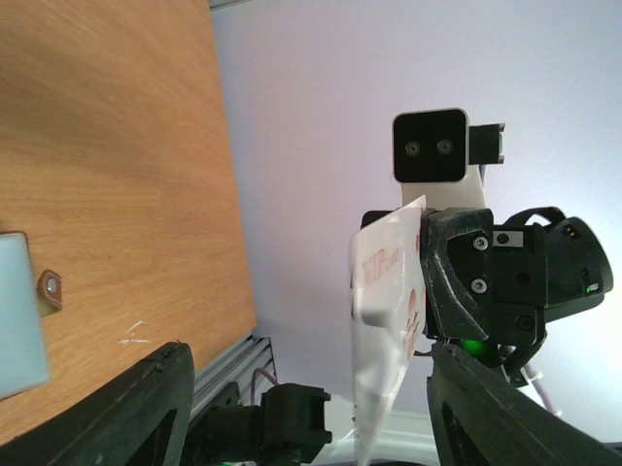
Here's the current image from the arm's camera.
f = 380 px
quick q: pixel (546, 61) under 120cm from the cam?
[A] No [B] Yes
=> [B]
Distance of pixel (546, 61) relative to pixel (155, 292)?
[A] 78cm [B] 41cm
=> [A]
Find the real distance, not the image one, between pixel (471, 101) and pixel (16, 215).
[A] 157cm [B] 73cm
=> [B]
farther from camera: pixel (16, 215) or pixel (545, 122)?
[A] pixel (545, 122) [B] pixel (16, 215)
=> [A]
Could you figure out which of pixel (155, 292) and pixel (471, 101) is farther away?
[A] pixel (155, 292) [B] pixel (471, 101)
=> [B]
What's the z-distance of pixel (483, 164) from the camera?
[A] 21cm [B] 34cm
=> [A]
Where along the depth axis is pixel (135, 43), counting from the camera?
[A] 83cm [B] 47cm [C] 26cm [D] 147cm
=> [B]
